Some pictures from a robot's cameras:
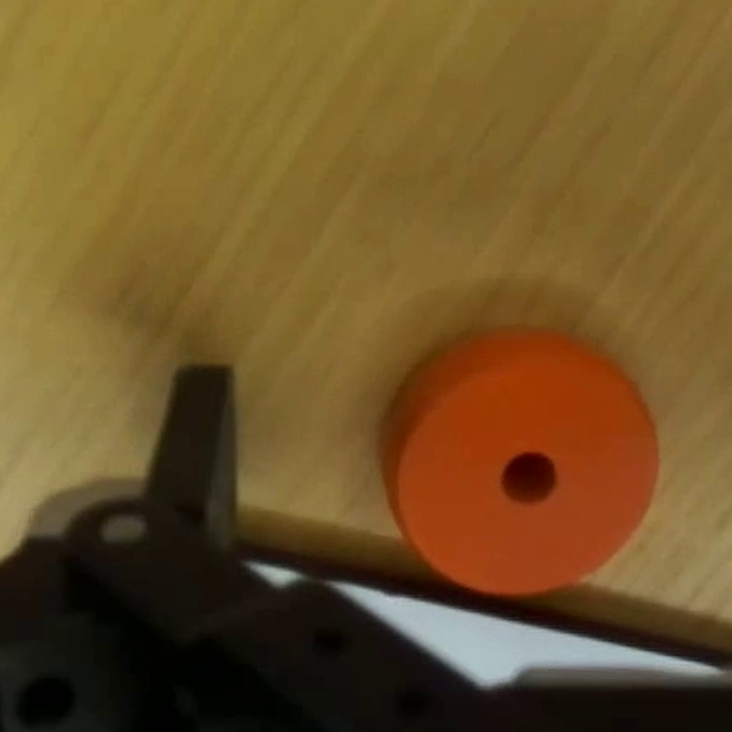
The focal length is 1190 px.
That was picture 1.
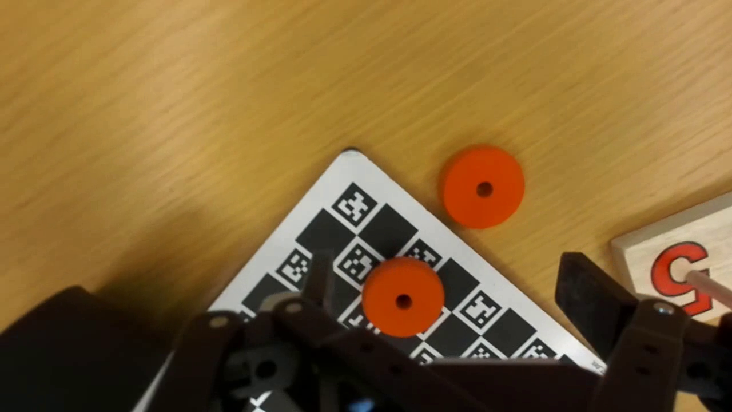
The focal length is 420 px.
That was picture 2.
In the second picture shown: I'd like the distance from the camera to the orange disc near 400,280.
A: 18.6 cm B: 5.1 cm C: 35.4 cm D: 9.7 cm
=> A: 18.6 cm
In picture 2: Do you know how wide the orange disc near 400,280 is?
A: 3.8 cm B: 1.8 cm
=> A: 3.8 cm
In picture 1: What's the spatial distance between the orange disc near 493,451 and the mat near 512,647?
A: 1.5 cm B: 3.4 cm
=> B: 3.4 cm
